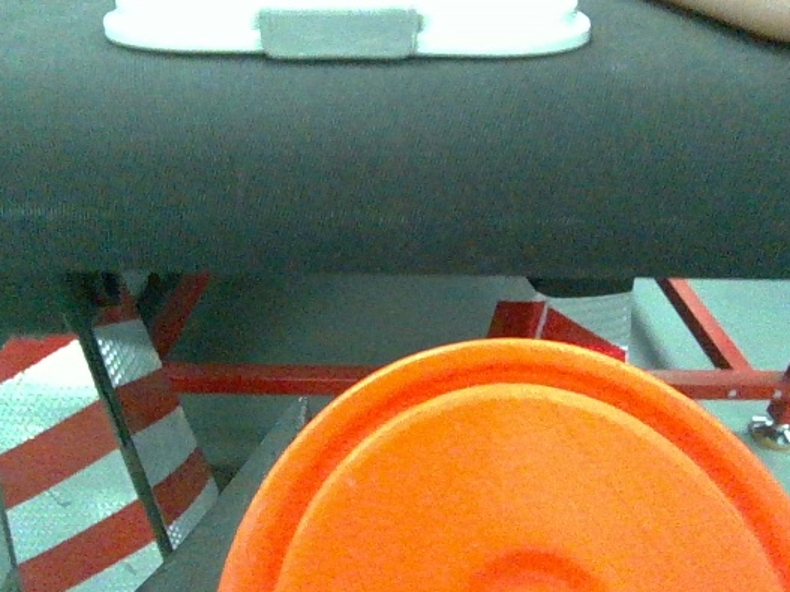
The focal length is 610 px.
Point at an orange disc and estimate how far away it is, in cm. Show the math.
Pixel: (499, 484)
Opposite edges: (263, 487), (778, 487)
Size in the image = 778 − 263 = 515 px
Physical size ≈ 5.5 cm
Depth = focal length × physical size ÷ size in the image = 610 × 5.5 ÷ 515 = 6.5 cm
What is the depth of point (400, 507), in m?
0.07
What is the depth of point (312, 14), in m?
0.22
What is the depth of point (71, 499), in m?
0.57
